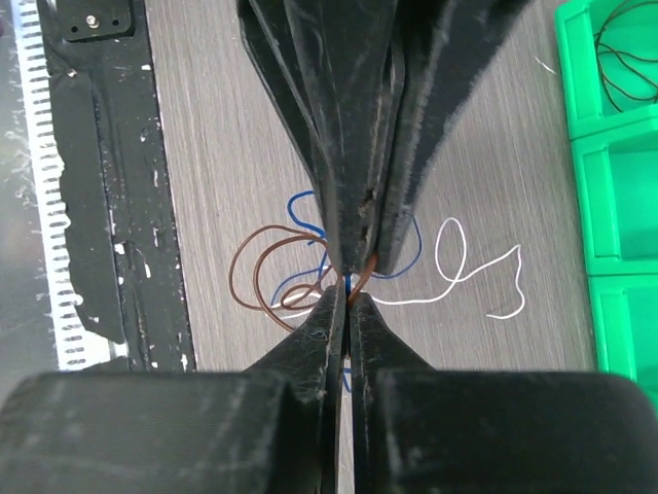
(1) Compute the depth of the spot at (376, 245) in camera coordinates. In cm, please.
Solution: 12.8 centimeters.
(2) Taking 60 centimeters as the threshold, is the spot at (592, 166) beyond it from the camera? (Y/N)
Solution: N.
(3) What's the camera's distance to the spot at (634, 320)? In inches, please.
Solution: 15.6 inches.
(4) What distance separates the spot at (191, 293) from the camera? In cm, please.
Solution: 43.1 centimeters.
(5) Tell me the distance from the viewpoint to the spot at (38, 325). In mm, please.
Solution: 438 millimeters.
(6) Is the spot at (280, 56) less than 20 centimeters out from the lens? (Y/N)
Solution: Y.
